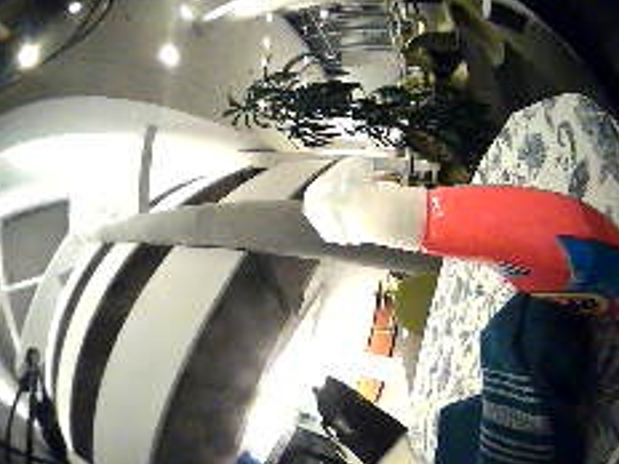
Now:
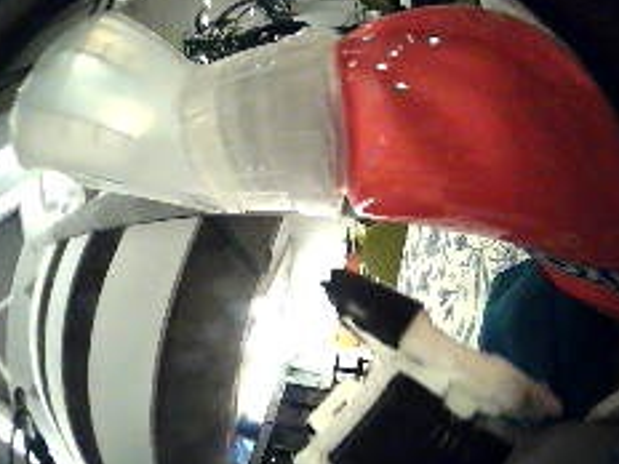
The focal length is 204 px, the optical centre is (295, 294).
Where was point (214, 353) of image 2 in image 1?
[233, 381]
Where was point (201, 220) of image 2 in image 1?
[246, 254]
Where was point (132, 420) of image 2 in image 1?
[137, 425]
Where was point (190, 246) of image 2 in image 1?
[231, 276]
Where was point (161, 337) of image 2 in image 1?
[187, 354]
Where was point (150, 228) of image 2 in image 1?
[196, 252]
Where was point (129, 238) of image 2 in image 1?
[174, 257]
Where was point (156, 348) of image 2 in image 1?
[179, 363]
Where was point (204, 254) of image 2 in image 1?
[242, 285]
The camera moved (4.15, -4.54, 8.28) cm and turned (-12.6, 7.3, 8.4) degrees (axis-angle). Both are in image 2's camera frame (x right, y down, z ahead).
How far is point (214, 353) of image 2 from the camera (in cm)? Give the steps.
Same point in image 1: (233, 381)
Lens distortion: too large to triangulate
Depth by eye ≈ 248.9 cm
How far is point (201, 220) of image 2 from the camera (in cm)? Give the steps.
Same point in image 1: (246, 254)
Lens distortion: too large to triangulate
Depth by eye ≈ 190.3 cm
